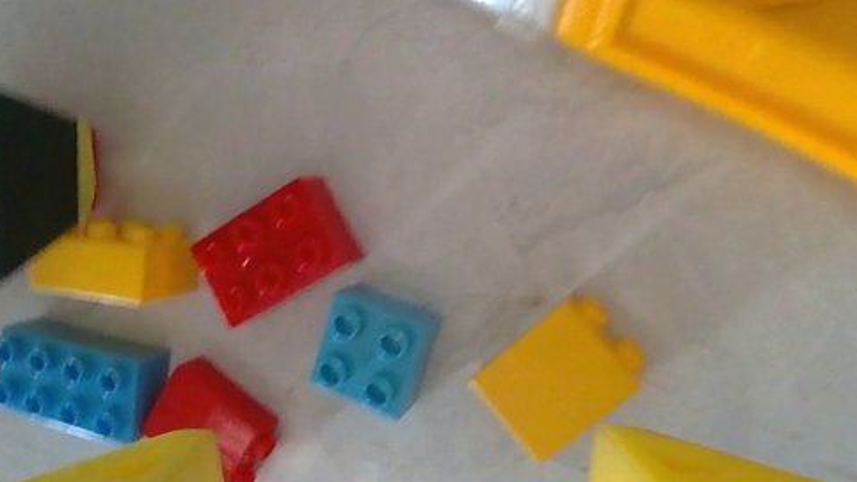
Input: With sorted(objs, key=lambda o: -o.x), would the yellow bin located at (756,66) appear after or before a detection at the image's centre column?
Options: after | before
Output: before
Input: Splitting the image down the middle, would the left piece hold more or less of the yellow bin located at (756,66) than the right piece?
Options: less | more
Output: less
